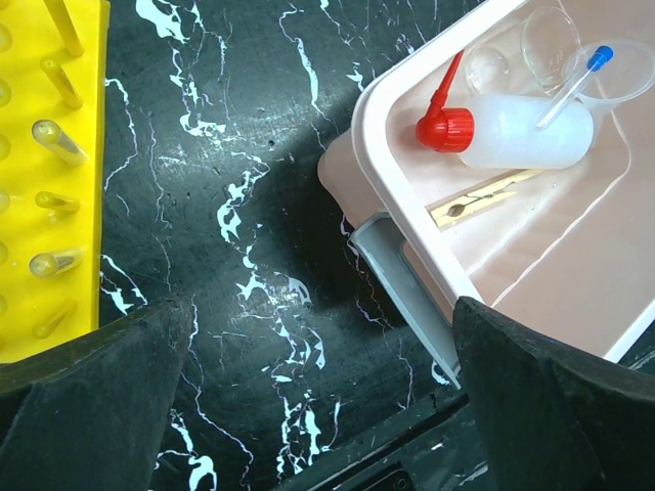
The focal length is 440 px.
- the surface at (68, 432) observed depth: 8cm.
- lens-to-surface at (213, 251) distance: 32cm.
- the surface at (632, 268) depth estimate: 30cm.
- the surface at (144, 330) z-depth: 11cm.
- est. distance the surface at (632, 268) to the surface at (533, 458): 27cm.
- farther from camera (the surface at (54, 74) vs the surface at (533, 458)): The surface at (54, 74).
